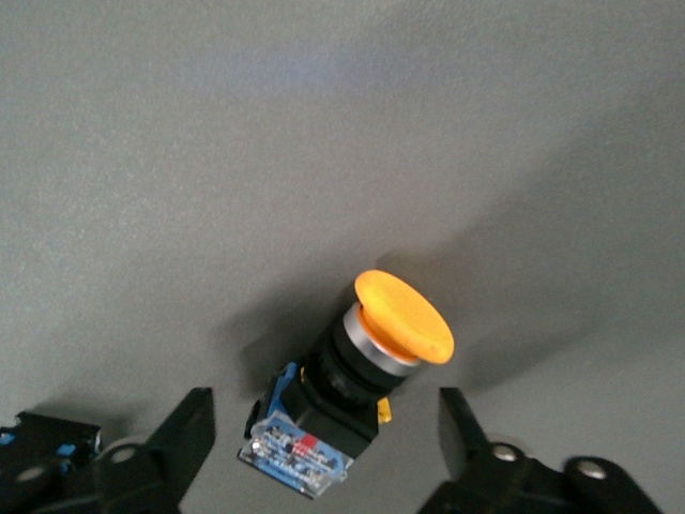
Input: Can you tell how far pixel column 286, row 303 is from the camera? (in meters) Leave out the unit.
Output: 0.152
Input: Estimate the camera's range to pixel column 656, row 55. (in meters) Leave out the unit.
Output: 0.128
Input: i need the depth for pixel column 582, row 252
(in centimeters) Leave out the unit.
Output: 14.7
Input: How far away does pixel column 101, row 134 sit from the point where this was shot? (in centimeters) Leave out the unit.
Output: 13.3
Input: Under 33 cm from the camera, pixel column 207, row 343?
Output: Yes.
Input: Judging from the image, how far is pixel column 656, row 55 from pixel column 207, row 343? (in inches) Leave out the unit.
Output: 7.1
